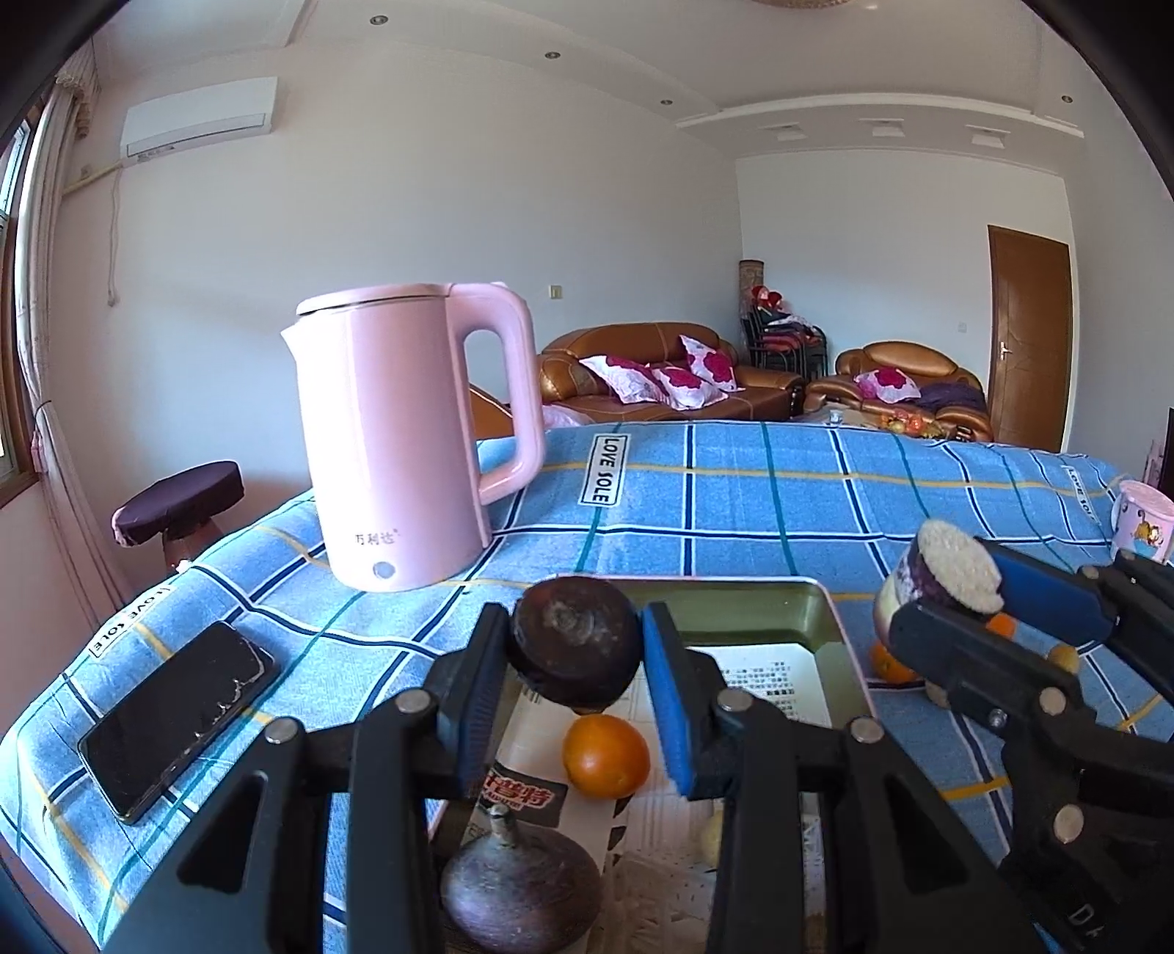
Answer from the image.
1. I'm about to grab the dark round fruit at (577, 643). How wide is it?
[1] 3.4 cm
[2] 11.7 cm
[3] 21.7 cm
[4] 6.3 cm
[1] 3.4 cm
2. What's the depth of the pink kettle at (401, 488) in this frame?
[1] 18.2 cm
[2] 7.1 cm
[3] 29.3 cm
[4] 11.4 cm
[3] 29.3 cm
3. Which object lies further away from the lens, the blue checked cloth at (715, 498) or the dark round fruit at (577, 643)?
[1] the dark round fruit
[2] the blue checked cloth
[2] the blue checked cloth
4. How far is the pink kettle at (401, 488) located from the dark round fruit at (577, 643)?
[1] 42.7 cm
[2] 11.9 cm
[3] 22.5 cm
[3] 22.5 cm
